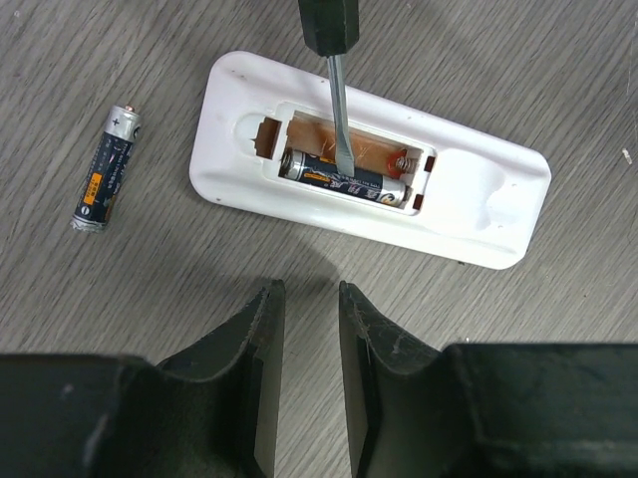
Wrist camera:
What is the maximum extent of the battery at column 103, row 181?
4.2 centimeters
